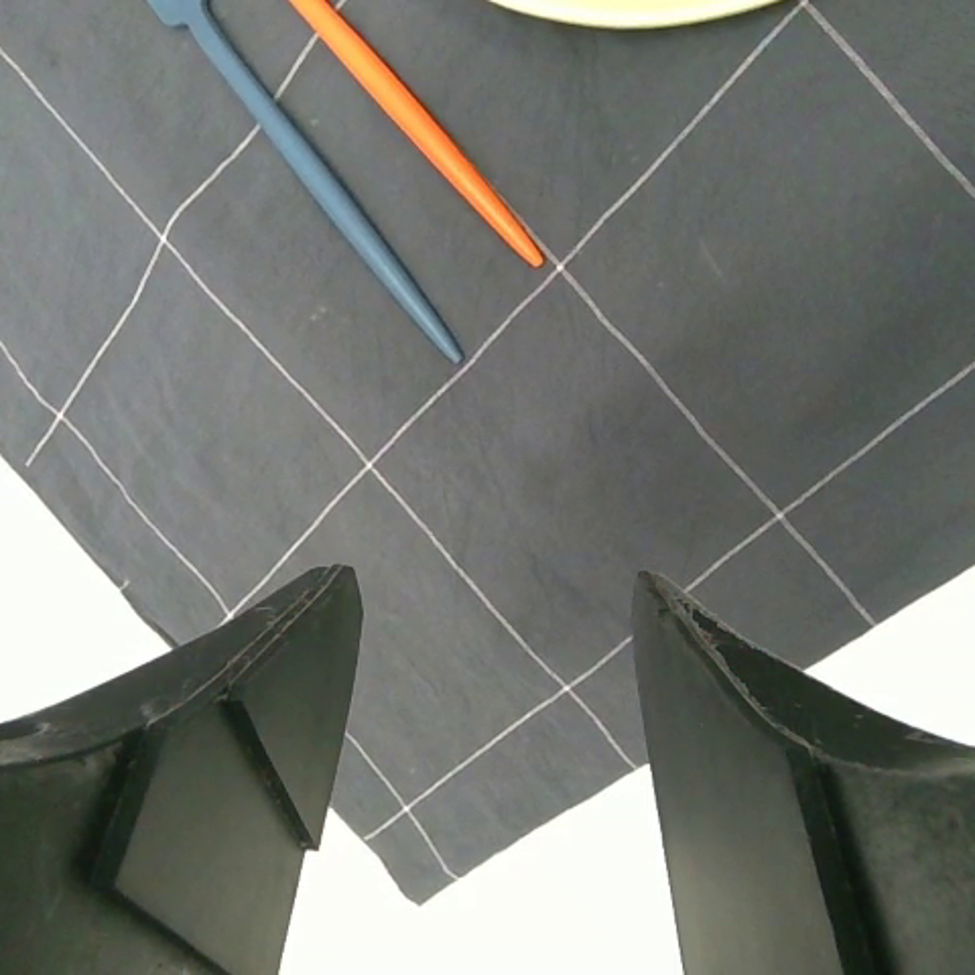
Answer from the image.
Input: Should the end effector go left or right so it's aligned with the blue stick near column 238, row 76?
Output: Left
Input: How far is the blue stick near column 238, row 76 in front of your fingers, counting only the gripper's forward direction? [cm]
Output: 16.2 cm
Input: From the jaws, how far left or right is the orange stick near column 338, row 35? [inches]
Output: 1.9 in to the left
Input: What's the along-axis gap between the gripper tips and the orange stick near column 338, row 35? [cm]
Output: 15.8 cm
